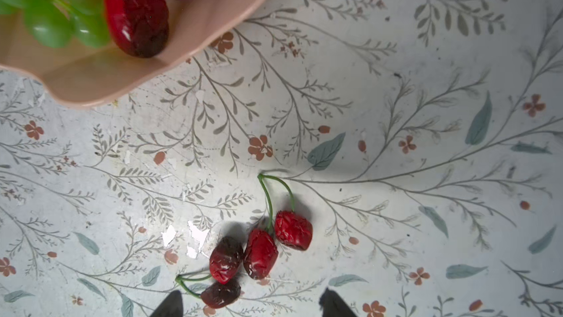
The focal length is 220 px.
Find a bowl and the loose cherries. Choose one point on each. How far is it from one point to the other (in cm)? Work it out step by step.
Bowl: at (68, 82), depth ≈ 11.3 cm
Loose cherries: at (260, 252), depth ≈ 16.2 cm
Gap across the image ≈ 13.7 cm
Depth gap = 16.2 - 11.3 = 4.9 cm
Total distance = √(gap across the image² + depth gap²) = √(13.7² + 4.9²) = 14.5 cm
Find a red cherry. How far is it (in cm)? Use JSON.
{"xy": [137, 19], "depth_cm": 10.1}
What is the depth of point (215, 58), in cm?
16.1
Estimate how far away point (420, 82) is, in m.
0.158
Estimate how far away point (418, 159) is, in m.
0.167
